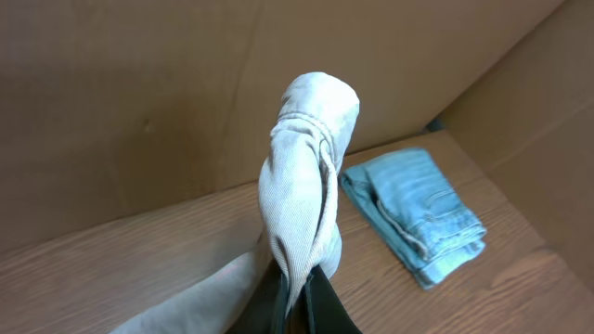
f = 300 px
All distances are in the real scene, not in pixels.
Now find how far point <580, 131> is from point <529, 51>. Roughly is fine. Spell it out. eight inches
Tell me if point <154, 87> is farther away than point <342, 70>. True or false? false
Who's farther from the camera here, point <580, 131> or point <298, 245>? point <580, 131>
